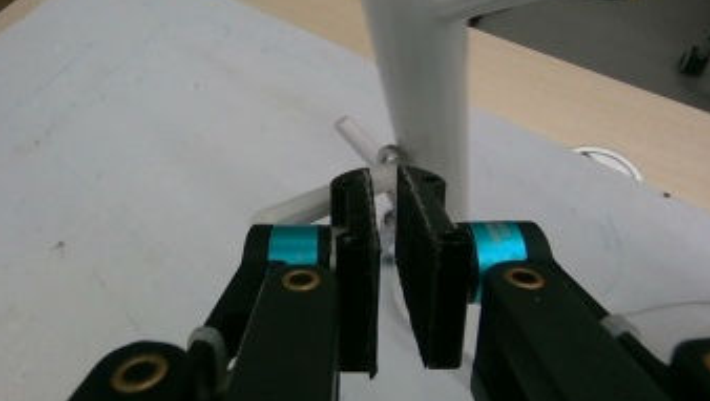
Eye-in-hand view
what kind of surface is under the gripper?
a whitish tabletop with some marks on it
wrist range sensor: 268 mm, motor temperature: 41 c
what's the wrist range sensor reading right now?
268 mm
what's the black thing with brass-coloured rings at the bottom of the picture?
it's the robot's gripper.
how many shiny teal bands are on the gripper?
there are two shiny teal bands.
Is the post at 421,66 farther from the camera than the spot at 360,135?
No.
